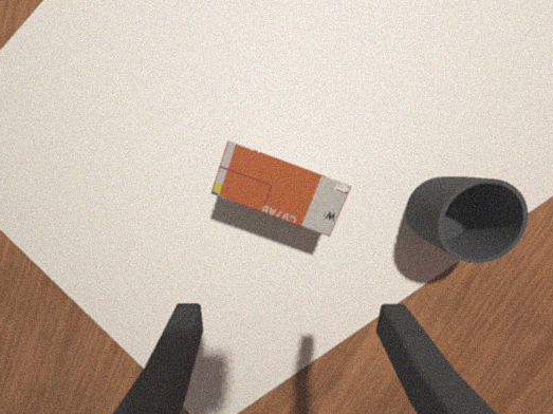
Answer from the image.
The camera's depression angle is 81°.
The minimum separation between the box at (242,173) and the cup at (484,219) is 2 inches.
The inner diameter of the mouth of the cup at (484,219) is 2 inches.
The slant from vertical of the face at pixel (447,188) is 1°.
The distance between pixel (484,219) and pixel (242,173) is 7 inches.
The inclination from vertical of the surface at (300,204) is 90°.
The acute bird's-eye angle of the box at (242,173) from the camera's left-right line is 20°.
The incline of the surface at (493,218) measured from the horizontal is 89°.
